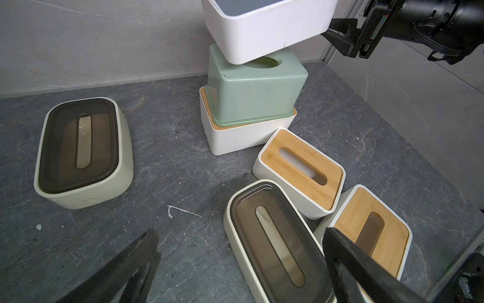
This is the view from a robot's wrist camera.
If a person nudged the dark lid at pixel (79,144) into line with the gripper, toward which side of the image would they nudge it?
A) right
B) left
Answer: A
Determine whether the gripper lies to the right or left of the white box at pixel (252,28) in image coordinates.
A) right
B) left
Answer: B
Would the gripper's fingertips stop short of the white box at pixel (252,28) on a forward move of 500 millimetres?
A) No
B) Yes
Answer: A
